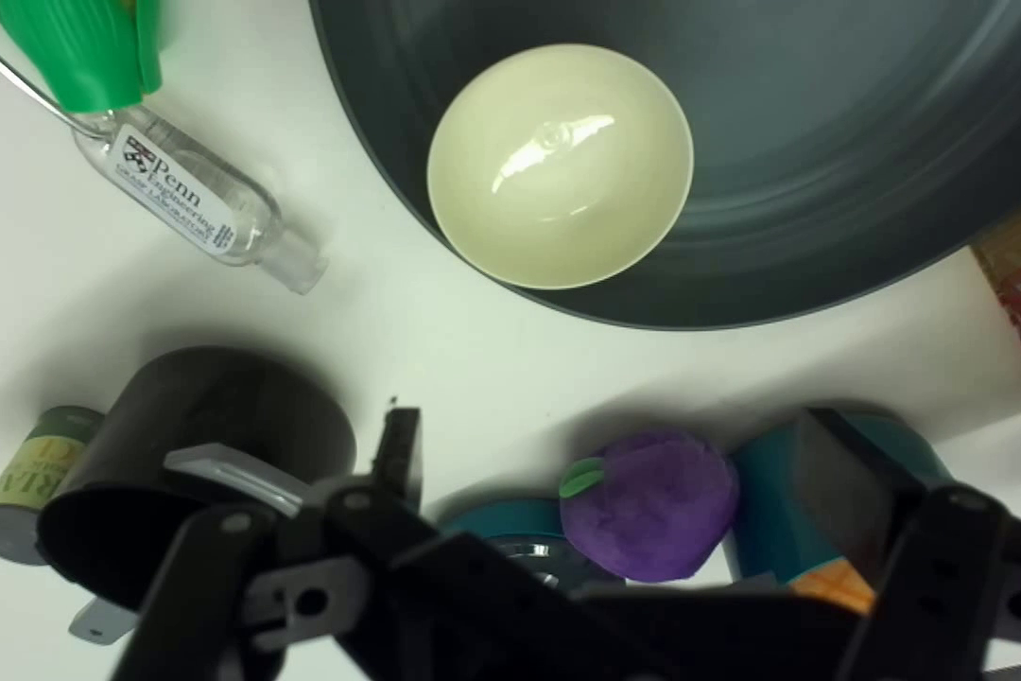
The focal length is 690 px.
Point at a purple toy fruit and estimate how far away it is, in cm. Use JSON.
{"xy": [652, 506], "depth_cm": 32.8}
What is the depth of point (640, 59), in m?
0.237
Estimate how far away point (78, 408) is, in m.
0.352
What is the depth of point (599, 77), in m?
0.216
